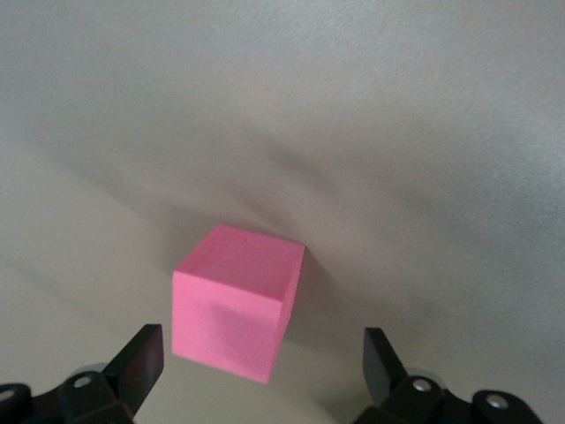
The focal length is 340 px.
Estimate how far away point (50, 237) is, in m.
0.268
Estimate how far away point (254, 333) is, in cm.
17.8
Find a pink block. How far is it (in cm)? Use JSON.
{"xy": [234, 286], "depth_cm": 17.4}
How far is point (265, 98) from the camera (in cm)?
18.9
